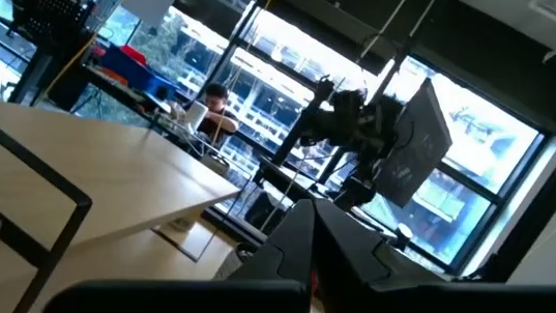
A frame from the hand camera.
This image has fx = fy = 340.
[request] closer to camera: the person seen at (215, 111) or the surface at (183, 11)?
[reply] person seen at (215, 111)
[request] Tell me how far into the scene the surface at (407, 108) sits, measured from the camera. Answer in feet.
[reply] 3.3
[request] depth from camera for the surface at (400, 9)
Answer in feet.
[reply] 11.3
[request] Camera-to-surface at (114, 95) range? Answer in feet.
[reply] 6.9
